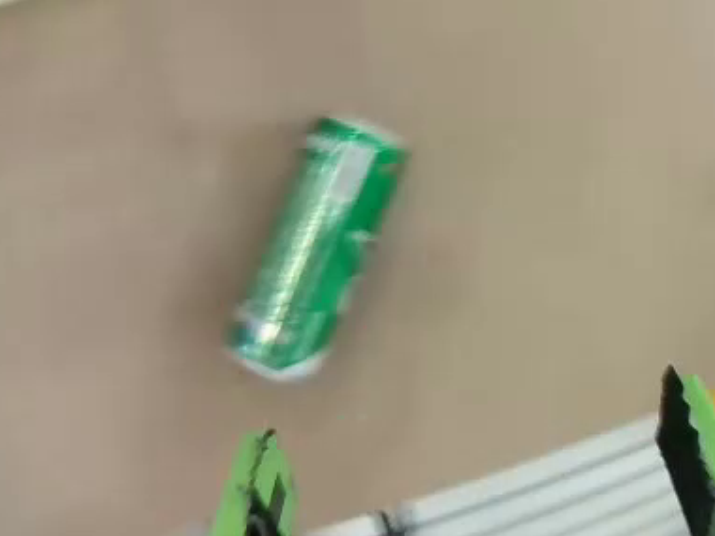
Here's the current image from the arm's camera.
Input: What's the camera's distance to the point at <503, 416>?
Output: ~41.2 cm
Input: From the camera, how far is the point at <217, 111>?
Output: ~35.9 cm
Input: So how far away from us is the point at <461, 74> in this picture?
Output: ~38.0 cm
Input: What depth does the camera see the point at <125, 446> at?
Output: ~37.6 cm
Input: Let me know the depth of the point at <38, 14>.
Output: ~33.3 cm
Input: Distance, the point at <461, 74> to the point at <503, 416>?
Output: ~21.0 cm
